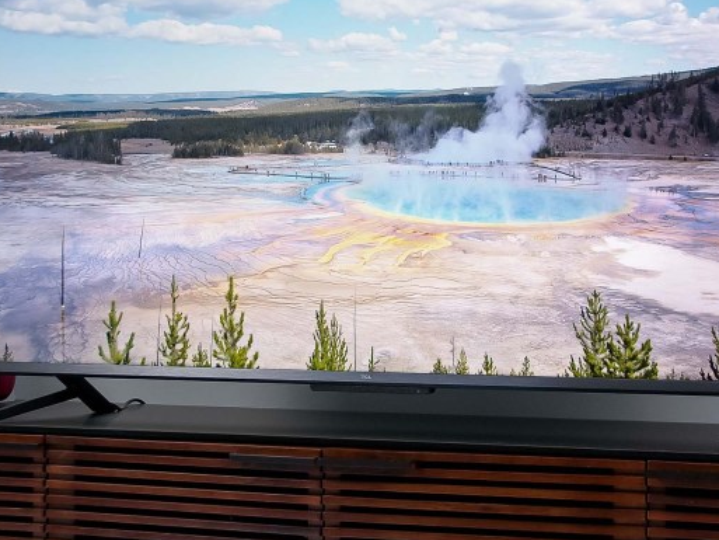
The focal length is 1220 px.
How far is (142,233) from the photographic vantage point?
273cm

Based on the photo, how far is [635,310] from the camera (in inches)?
95.3

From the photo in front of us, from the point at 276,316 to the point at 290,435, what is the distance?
1.01ft

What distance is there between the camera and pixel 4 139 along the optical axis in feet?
9.28

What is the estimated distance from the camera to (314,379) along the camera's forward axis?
262 cm

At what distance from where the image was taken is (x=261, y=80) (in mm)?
2679

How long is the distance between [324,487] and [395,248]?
51cm

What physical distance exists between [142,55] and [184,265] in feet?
1.59

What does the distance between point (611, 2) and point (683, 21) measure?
0.49 ft

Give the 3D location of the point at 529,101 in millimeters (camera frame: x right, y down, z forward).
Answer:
(349, -346, 2487)

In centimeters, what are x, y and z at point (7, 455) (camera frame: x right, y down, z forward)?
(-73, 38, 261)

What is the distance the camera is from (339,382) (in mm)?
2602

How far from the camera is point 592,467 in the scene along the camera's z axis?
227 cm

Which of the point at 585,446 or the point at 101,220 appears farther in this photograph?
the point at 101,220

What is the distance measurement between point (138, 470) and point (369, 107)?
889mm

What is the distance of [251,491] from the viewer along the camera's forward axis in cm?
247

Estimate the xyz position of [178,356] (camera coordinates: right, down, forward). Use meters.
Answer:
(-0.39, 0.19, 2.71)

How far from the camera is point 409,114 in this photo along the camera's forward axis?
2.57m

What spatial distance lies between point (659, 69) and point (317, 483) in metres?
1.06

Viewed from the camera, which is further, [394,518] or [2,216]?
[2,216]
